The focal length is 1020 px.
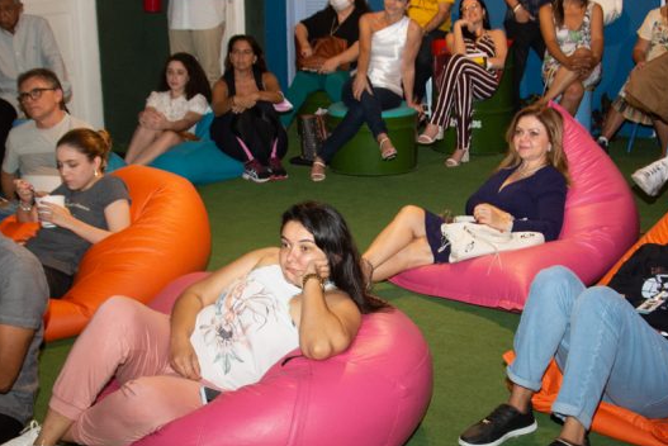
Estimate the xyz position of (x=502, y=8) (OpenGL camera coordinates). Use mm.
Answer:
(1419, 1807, -8566)

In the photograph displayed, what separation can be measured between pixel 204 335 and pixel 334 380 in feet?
1.43

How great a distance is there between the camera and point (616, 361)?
298 cm

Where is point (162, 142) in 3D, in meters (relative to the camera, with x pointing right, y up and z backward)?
(-1.13, 0.53, -6.79)

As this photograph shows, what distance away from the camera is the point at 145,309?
3.11 metres

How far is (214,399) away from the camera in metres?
2.94

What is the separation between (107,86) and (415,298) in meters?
4.39

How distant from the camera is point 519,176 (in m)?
4.61

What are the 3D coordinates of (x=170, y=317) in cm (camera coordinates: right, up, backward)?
(-50, -29, -316)

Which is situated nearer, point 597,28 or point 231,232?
point 231,232

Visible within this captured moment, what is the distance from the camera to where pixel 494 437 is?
3276mm

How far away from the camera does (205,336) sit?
10.1 feet

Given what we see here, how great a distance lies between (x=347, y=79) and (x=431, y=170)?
1.03 meters

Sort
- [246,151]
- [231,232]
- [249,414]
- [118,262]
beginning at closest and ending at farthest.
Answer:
[249,414] < [118,262] < [231,232] < [246,151]

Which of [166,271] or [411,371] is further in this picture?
[166,271]

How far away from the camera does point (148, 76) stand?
8534 mm

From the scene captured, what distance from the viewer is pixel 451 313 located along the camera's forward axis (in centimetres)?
448

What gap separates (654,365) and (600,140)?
469cm

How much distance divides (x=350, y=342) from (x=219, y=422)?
1.49 ft

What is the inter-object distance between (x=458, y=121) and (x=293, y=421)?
15.6ft

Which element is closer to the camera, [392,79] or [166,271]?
[166,271]

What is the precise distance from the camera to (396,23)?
291 inches

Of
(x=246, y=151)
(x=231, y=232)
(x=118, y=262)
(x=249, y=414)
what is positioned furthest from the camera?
(x=246, y=151)
